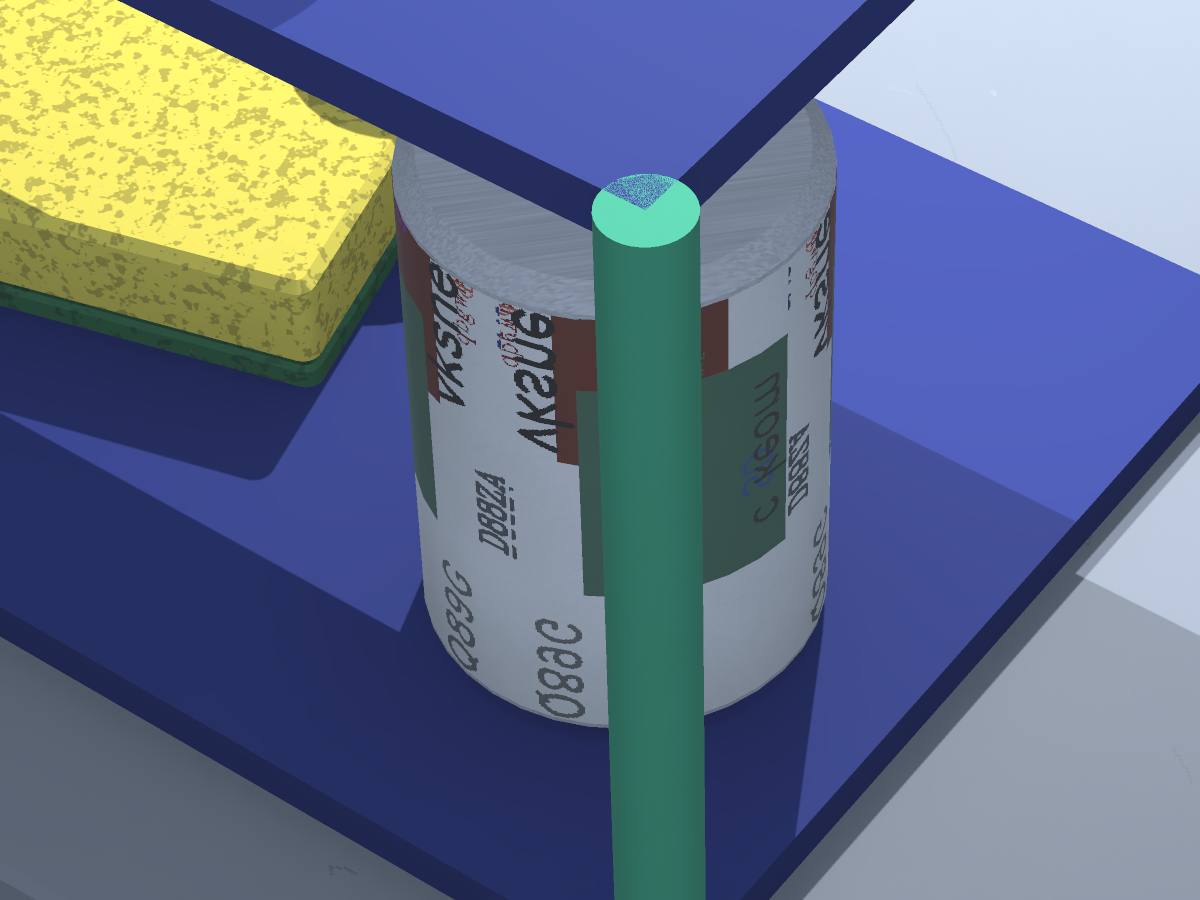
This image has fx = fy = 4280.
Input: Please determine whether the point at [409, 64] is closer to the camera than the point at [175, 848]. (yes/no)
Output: Yes.
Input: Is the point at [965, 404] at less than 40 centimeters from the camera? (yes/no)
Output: No.
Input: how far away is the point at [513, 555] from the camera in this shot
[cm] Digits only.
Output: 73.4
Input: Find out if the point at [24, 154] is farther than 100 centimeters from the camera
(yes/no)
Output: No.
